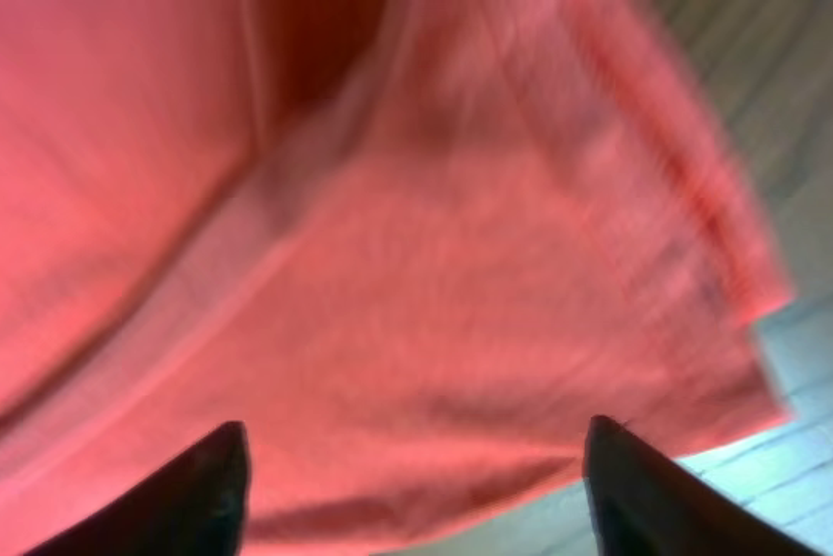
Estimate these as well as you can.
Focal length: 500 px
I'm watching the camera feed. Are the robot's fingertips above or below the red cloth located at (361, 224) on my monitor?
Below
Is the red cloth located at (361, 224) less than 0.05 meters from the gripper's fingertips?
Nope
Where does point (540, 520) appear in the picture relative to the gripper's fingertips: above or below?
Below
